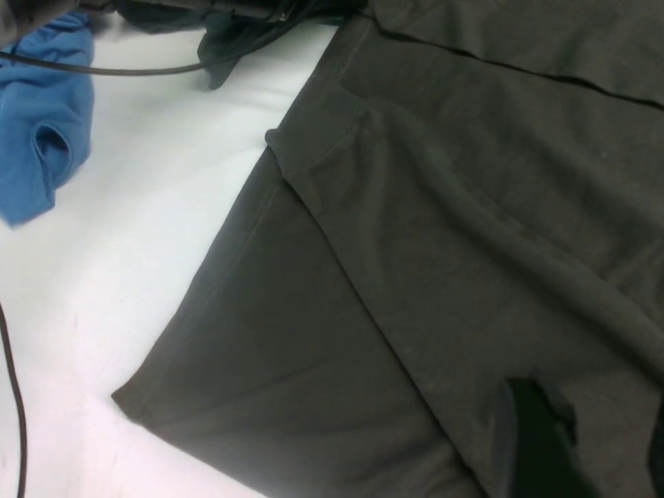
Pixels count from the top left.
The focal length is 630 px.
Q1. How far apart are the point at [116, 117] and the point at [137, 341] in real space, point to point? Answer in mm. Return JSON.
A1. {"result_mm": 247}

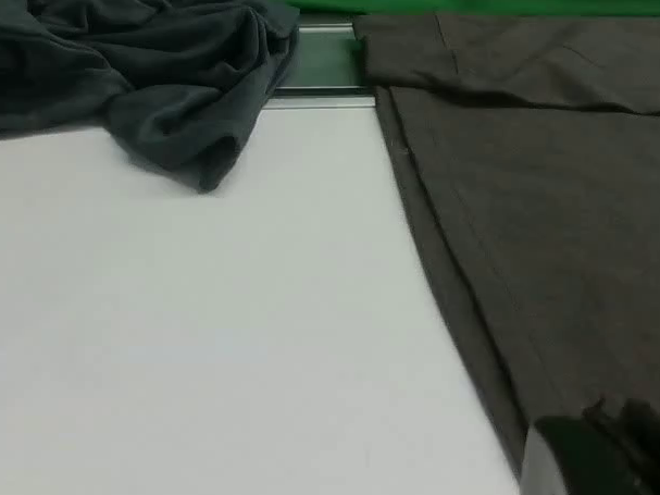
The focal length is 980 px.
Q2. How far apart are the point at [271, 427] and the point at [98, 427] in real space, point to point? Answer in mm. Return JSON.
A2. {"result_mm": 61}

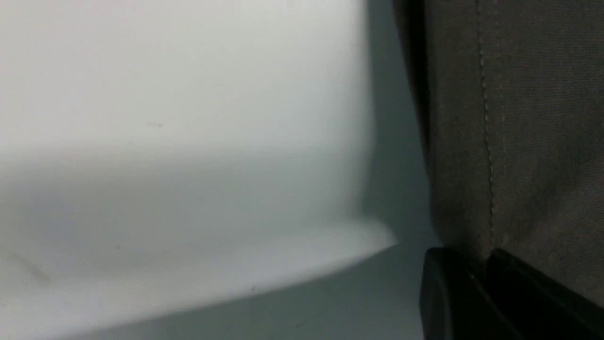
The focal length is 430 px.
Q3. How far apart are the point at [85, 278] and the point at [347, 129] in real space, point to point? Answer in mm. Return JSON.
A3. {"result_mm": 82}

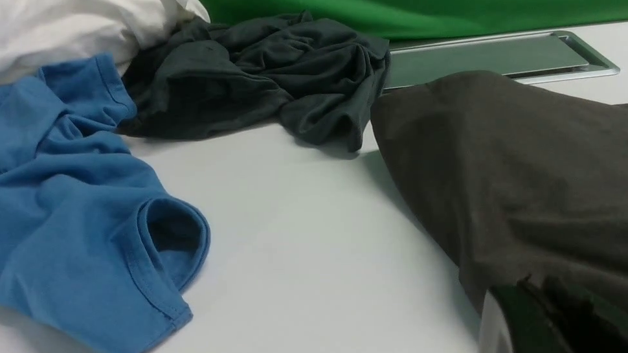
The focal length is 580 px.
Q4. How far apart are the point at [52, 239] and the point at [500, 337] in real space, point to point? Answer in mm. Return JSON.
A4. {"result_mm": 317}

